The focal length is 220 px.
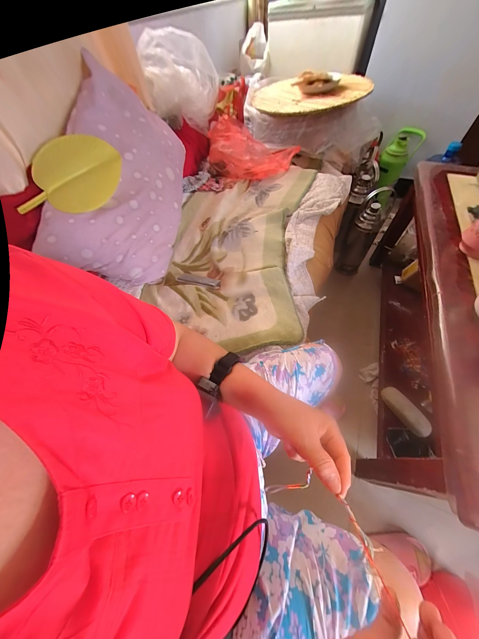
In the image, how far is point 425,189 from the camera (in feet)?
2.603

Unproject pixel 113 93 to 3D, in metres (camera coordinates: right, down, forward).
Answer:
(-0.385, -0.689, 0.668)

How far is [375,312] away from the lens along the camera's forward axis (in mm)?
1042

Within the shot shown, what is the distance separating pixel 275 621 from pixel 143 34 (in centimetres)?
156.9

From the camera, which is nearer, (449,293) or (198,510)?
(198,510)

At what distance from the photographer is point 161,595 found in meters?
0.181

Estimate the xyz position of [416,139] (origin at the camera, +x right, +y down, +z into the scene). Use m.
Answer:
(1.000, -1.016, 1.234)

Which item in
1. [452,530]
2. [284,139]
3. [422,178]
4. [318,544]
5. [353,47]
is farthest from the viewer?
[353,47]

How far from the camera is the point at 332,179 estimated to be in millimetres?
877

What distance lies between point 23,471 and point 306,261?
0.710m

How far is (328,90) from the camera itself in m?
0.979

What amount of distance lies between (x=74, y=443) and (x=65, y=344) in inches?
3.02

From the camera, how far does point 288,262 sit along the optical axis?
67.7 centimetres

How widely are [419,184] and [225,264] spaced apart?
797 millimetres

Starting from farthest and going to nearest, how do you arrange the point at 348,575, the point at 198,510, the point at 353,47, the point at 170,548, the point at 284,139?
the point at 353,47, the point at 284,139, the point at 348,575, the point at 198,510, the point at 170,548

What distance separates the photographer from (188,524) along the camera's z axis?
218mm

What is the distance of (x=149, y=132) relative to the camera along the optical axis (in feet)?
2.384

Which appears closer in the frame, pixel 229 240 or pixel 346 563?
pixel 346 563

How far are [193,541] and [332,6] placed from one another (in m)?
2.040

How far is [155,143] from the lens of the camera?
2.390 ft

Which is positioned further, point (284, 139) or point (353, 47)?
point (353, 47)

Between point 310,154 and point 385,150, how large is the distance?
633 millimetres

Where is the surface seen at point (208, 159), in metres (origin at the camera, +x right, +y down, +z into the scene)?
(-0.146, -0.746, 1.019)
